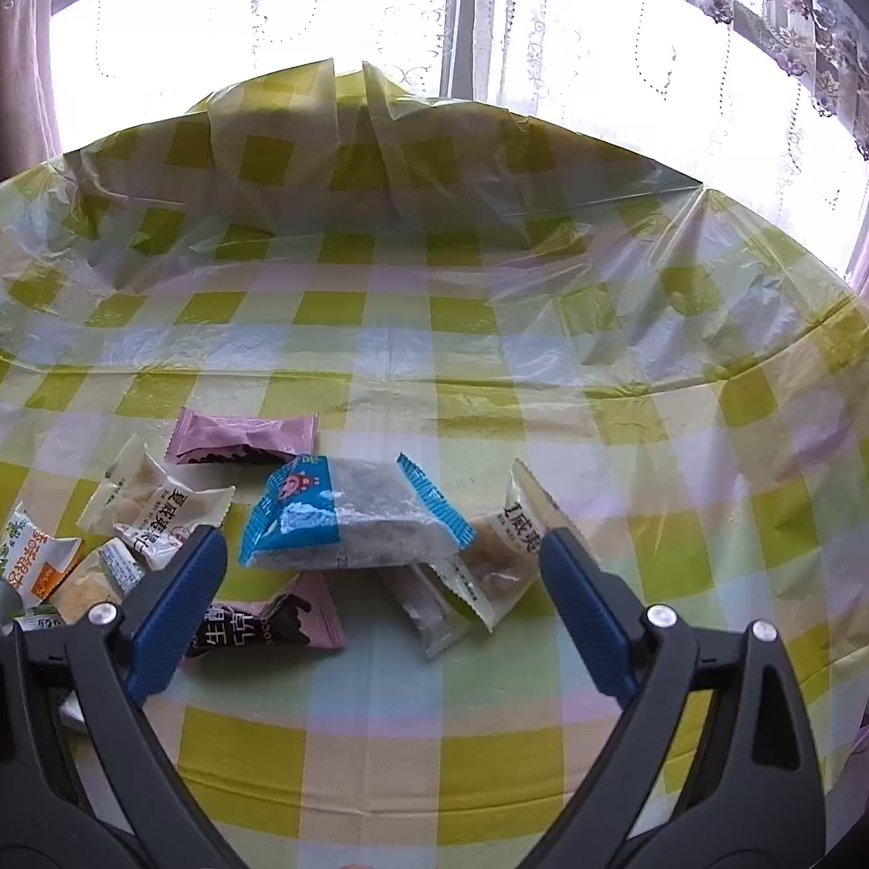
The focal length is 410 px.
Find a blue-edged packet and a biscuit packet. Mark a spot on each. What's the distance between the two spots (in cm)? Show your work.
Blue-edged packet: at (324, 511), depth: about 15.5 cm
Biscuit packet: at (491, 571), depth: about 17.2 cm
Gap in the image plane: about 7.9 cm
Depth gap = 17.2 - 15.5 = 1.7 cm
Straight-line distance = sqrt(gap in the image plane^2 + depth gap^2) = sqrt(7.9^2 + 1.7^2) = 8.1 cm
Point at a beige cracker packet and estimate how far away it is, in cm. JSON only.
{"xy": [138, 502], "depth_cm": 18.1}
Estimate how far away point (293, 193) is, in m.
0.392
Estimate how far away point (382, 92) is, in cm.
33.3
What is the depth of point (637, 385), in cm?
27.1
